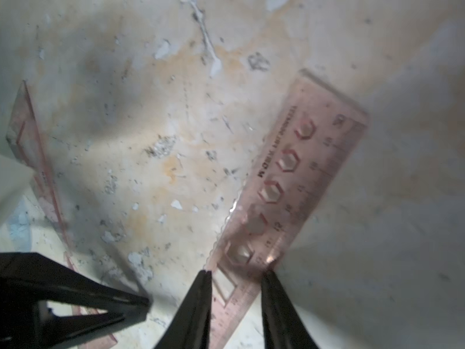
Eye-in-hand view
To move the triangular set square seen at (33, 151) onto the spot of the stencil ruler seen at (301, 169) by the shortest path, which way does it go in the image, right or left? right
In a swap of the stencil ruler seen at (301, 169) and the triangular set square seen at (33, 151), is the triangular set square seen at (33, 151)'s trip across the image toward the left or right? right
